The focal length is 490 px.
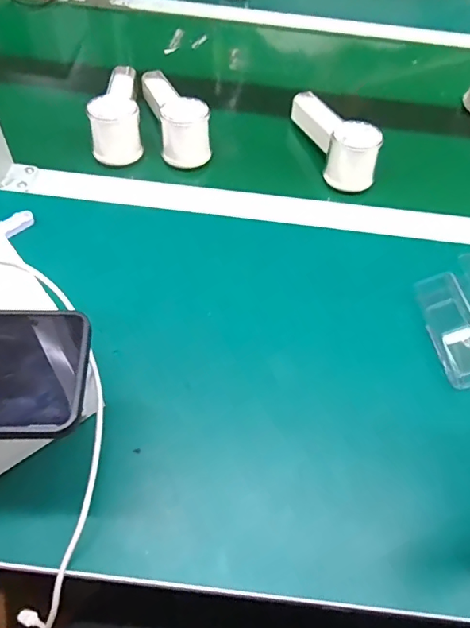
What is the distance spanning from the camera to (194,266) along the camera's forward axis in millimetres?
497

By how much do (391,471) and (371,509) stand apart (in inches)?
1.48

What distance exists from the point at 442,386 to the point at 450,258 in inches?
4.76

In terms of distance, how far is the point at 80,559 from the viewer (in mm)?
331

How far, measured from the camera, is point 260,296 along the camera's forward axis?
48.5 centimetres

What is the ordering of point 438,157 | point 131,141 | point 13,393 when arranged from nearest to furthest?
point 13,393, point 131,141, point 438,157

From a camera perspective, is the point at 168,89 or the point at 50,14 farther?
the point at 50,14

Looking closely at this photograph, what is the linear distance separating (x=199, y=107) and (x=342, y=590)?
1.583ft

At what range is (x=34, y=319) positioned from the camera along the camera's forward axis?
0.972 feet

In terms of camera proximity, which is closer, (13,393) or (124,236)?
(13,393)

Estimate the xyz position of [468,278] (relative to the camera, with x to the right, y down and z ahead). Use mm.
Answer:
(214, -32, 448)

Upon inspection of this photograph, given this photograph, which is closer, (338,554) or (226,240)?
(338,554)

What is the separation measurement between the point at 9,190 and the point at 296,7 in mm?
798

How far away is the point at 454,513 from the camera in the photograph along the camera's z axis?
390 millimetres

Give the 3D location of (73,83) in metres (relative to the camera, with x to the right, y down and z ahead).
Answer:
(-0.229, -0.327, 0.693)

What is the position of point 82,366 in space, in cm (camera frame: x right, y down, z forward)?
(-8.8, 3.1, 28.4)

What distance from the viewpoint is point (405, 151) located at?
68.6cm

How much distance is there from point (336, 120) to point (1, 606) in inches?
27.11

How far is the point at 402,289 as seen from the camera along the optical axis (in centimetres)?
46.3

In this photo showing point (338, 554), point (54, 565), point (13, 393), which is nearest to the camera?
point (13, 393)

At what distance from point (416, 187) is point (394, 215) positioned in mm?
201

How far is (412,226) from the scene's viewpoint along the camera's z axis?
0.531 meters

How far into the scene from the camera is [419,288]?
458 millimetres
